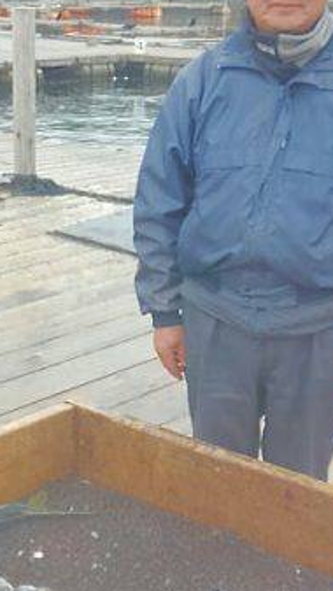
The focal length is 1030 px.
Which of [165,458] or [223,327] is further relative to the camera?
[223,327]

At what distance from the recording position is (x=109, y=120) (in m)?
18.6

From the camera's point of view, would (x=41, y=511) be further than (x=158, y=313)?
No

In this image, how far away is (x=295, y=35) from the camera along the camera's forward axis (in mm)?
2559

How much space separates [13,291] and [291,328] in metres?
3.66

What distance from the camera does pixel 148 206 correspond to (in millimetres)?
2742

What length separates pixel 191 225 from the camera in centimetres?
267

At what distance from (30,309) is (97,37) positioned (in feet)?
77.8

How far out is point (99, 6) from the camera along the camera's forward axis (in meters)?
41.9

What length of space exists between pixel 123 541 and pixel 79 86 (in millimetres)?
22209

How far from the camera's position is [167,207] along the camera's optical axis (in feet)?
8.92

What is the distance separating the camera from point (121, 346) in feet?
17.4

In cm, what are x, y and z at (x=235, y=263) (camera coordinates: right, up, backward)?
(17, 8, -264)

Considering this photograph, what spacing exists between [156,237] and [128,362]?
2412 mm

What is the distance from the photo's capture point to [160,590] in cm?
200

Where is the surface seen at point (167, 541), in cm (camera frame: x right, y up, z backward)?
(0, -52, -216)

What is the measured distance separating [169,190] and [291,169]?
34 centimetres

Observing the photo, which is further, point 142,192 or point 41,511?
point 142,192

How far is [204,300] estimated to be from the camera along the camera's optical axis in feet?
9.00

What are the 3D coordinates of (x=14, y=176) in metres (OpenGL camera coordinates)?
(-1.32, 1.03, -8.94)

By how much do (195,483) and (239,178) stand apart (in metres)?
0.78
